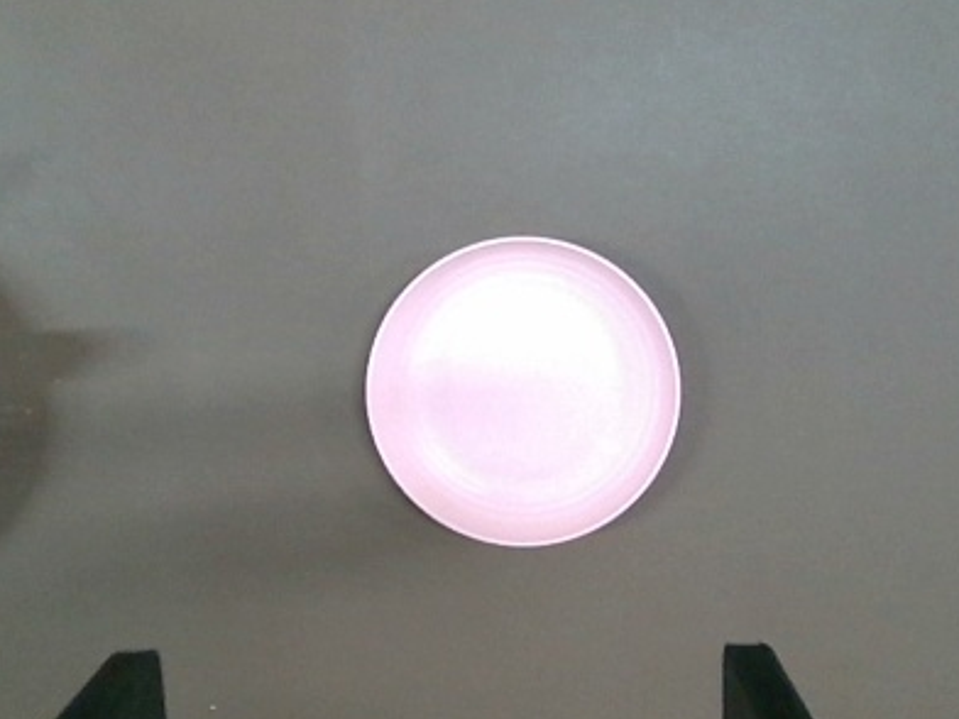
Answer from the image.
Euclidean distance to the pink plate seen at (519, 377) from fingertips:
447 mm
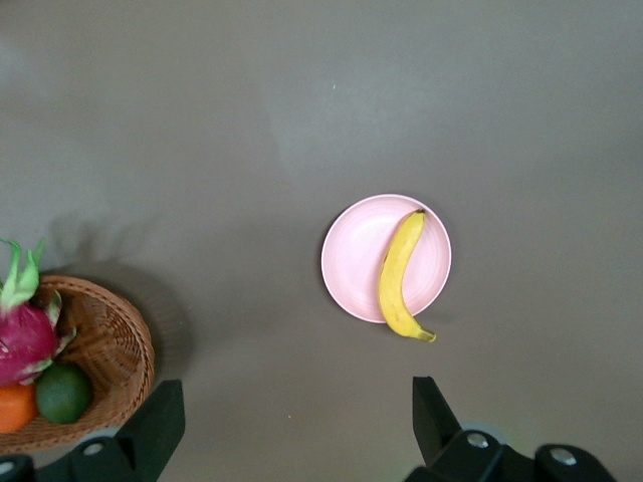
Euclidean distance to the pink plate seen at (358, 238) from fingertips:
437 mm
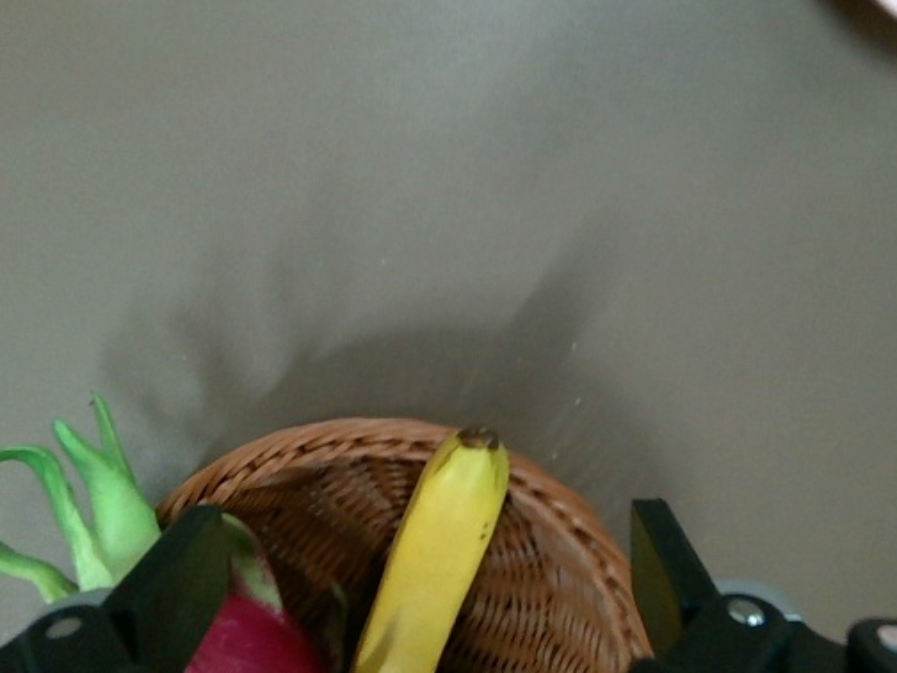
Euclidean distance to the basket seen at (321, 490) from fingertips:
195 mm
